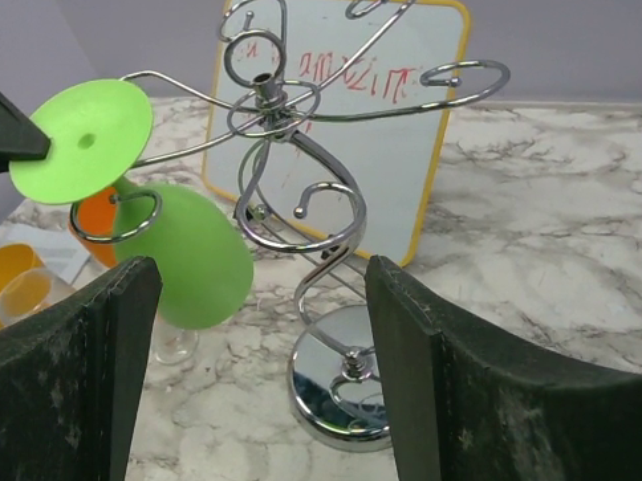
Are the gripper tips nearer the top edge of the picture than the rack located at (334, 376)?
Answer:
yes
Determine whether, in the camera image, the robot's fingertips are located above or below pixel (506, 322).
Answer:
above
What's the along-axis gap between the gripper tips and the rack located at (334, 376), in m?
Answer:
about 0.111 meters
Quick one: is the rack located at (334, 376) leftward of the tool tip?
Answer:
no
